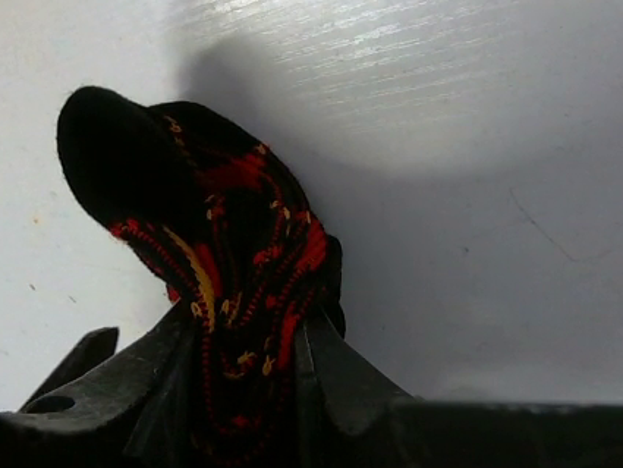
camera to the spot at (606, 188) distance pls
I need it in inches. The depth is 4.8 inches.
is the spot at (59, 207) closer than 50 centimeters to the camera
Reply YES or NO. YES
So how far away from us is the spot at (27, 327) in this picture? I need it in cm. About 27.5 centimeters from the camera.
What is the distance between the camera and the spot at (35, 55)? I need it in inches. Looks like 6.9 inches.
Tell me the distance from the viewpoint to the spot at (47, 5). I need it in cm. Depth: 16.4 centimeters.
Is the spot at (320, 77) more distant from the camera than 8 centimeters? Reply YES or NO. YES
